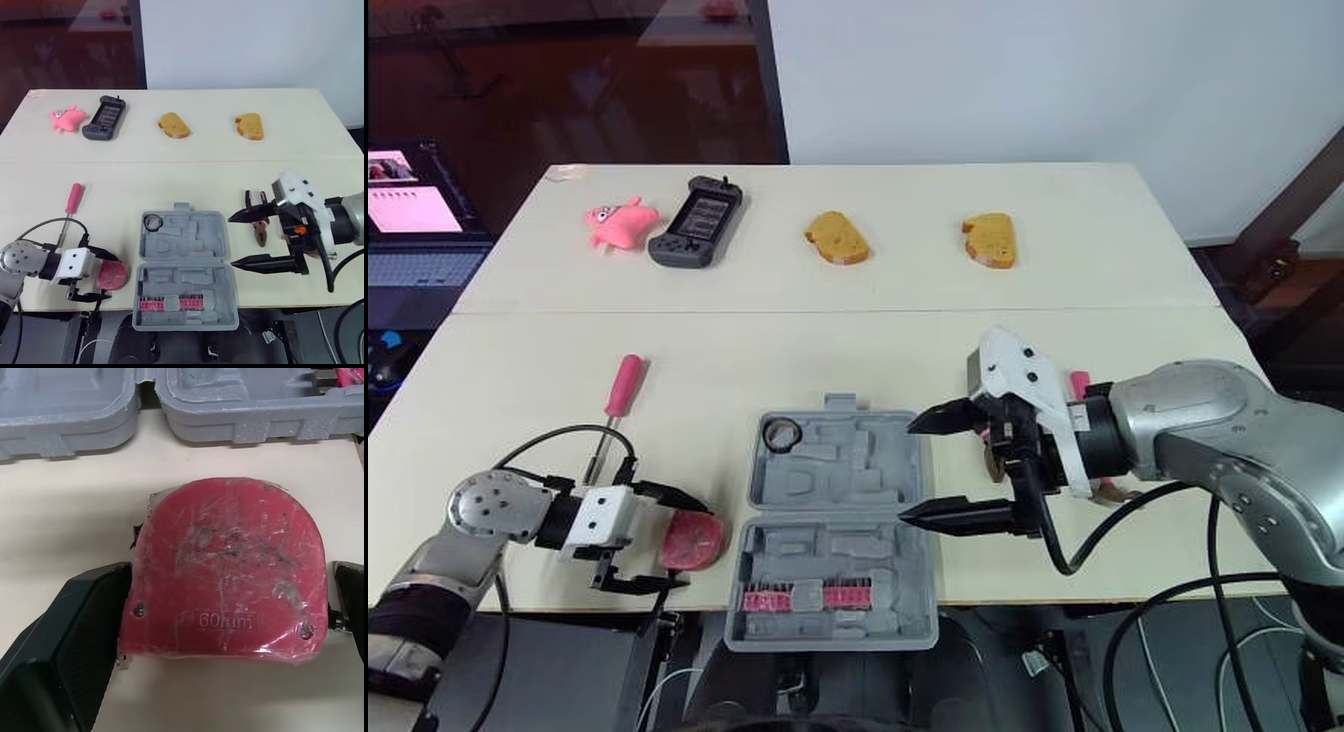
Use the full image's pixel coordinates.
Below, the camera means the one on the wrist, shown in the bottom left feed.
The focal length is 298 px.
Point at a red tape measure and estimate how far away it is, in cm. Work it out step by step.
Pixel: (225, 572)
Edge pixels: (134, 564), (325, 572)
Size in the image = sqrt((325 - 134)^2 + (572 - 564)^2) = 191 px
Actual size: about 5.5 cm
Distance = focal length * actual size / size in the image = 298 * 5.5 / 191 = 8.6 cm
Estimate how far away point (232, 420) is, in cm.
10.6
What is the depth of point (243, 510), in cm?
8.9
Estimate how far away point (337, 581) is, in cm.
10.2
